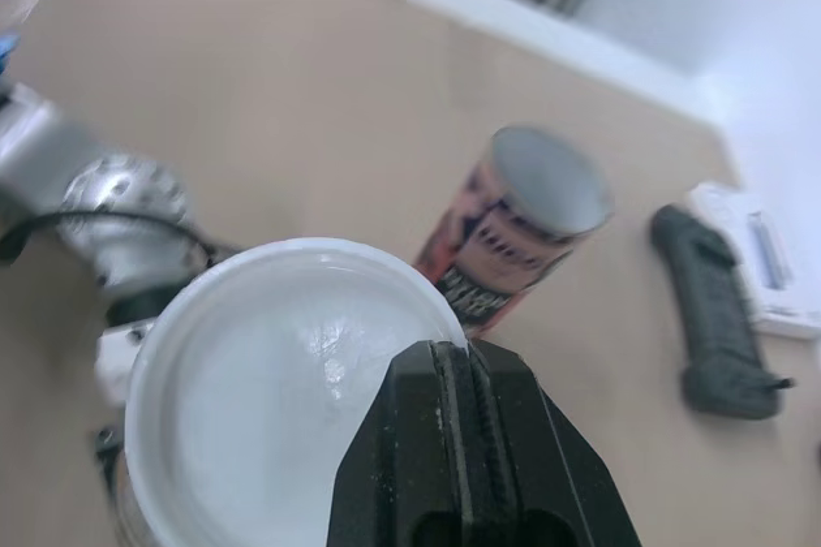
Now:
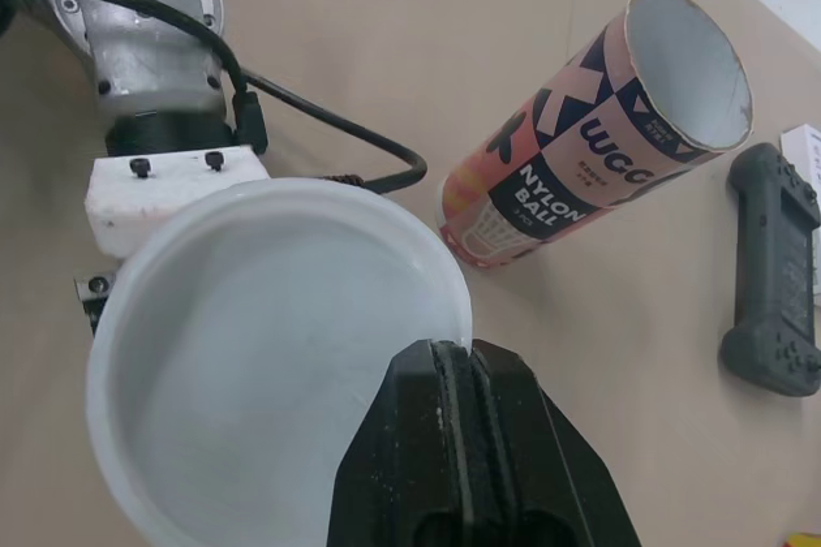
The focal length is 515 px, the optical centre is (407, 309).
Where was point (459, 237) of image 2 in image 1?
hidden
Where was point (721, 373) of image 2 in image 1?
[686, 409]
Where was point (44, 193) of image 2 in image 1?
[59, 371]
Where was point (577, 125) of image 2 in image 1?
[475, 234]
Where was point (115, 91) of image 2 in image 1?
[110, 282]
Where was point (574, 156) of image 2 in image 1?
[480, 258]
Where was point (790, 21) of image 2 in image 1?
[665, 105]
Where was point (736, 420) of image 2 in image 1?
[713, 452]
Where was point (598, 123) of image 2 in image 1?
[489, 230]
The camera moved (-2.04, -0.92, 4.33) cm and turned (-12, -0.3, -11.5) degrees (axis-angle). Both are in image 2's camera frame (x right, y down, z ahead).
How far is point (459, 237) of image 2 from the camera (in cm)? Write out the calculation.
In image 1: hidden, so can't triangulate
Depth: about 29.9 cm
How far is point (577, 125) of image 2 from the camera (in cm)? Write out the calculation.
In image 1: (475, 234)
Lens distortion: small
Without the rotation = (475, 234) rotated by (12, 0.3, 11.5) degrees = (507, 136)
Parallax in x = 507 - 577 = -70 px
Pixels from centre = 507 - 407 = 100 px
Depth = (focal length * move right - pixels from centre * move ahead) / parallax = (515 * (-2.04) - 100 * 4.33) / (-70) = (-1050.6 - 433) / (-70) = -1483.6 / (-70) = 21.2 cm
